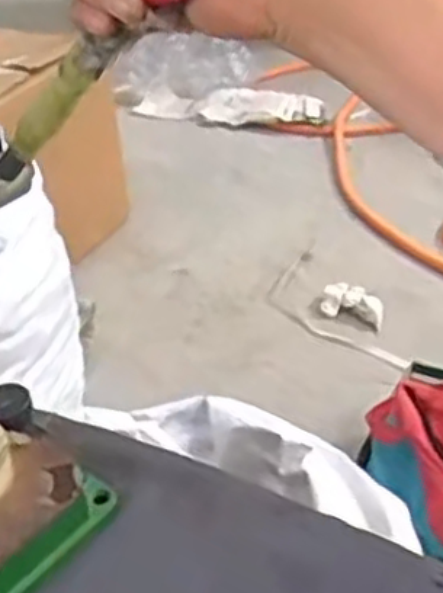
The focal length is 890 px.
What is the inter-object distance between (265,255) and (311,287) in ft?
0.431

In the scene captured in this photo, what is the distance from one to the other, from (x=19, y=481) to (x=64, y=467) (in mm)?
26

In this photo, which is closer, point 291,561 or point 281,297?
point 291,561

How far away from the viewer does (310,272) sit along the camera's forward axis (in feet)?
5.276

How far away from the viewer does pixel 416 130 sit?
1.184 ft

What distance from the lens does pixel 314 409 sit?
4.446ft

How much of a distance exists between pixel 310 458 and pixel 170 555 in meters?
0.260

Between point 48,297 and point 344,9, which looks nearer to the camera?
point 344,9

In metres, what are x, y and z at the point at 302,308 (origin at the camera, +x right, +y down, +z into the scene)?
(0.134, 0.018, 1.505)

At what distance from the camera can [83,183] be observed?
1734mm

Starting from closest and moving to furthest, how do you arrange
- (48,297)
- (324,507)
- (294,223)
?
(324,507) → (48,297) → (294,223)

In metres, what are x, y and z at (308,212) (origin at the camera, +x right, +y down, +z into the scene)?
(0.167, -0.164, 1.731)

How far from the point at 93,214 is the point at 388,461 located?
0.910 m

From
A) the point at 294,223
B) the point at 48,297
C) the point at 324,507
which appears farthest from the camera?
the point at 294,223

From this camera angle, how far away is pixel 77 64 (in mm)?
388

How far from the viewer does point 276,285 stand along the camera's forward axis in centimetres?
159.0

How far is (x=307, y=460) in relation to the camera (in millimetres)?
733

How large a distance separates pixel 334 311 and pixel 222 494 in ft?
3.173

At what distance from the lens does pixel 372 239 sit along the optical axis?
1664mm

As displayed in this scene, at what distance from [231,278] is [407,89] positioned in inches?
49.78

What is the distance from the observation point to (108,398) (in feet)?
4.365

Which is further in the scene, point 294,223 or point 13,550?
point 294,223

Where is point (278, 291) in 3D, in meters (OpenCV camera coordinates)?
(0.097, -0.011, 1.573)
